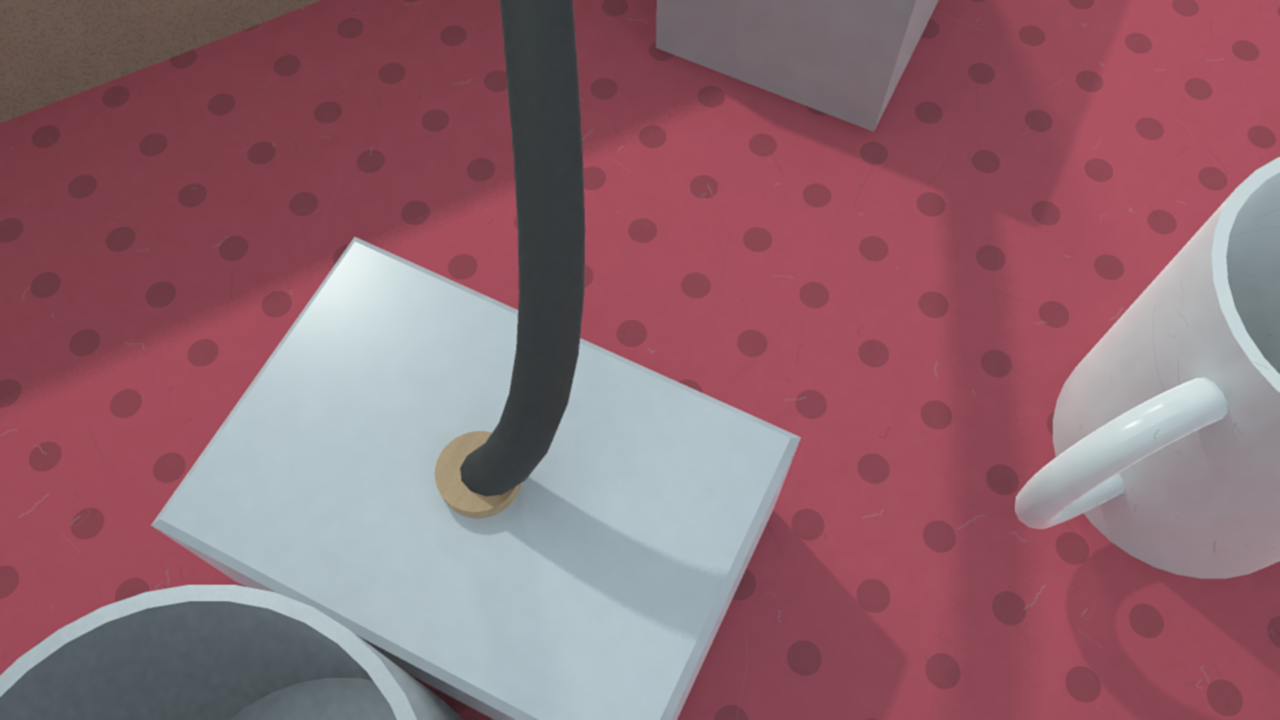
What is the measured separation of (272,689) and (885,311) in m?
0.205

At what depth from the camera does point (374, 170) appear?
13.76 inches

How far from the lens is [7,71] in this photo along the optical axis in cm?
34.3

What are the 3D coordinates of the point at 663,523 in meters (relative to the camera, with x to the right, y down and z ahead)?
(0.005, 0.037, 0.238)

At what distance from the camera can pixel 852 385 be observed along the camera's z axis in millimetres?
317

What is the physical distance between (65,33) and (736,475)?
26.4 cm

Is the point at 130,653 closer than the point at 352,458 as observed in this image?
Yes

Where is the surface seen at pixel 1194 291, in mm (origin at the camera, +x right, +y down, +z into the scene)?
(120, -15, 231)

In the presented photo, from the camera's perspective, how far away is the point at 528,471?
226 mm

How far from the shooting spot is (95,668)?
204 mm

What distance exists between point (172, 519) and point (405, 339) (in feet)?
0.216

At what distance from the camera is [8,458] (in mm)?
308

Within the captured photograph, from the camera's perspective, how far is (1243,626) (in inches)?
11.30

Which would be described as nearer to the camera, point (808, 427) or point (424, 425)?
point (424, 425)

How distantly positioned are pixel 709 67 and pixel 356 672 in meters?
0.225

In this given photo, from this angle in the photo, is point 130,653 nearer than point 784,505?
Yes

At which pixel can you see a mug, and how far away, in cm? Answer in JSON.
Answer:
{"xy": [1223, 390], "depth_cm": 22.6}

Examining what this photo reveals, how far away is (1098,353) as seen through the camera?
0.288 metres
